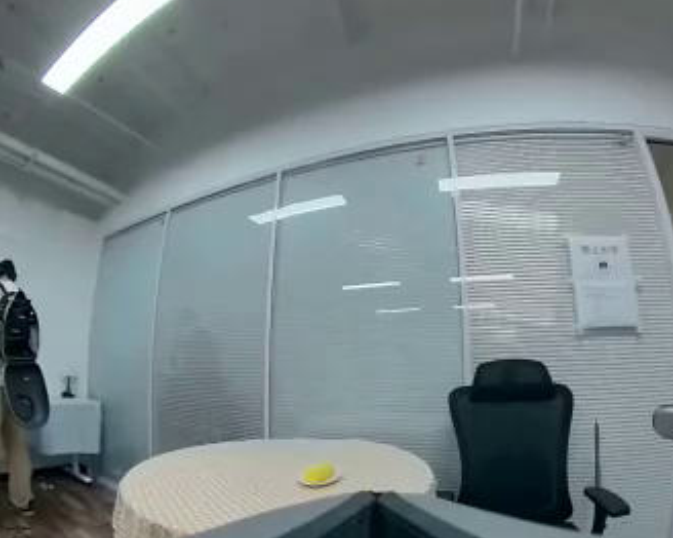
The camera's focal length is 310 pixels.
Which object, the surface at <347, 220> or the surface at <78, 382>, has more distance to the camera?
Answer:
the surface at <78, 382>
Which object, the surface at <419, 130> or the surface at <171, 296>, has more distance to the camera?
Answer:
the surface at <171, 296>
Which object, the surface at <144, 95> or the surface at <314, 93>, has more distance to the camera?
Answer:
the surface at <144, 95>
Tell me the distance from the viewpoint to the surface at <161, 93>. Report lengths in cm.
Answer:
263 centimeters
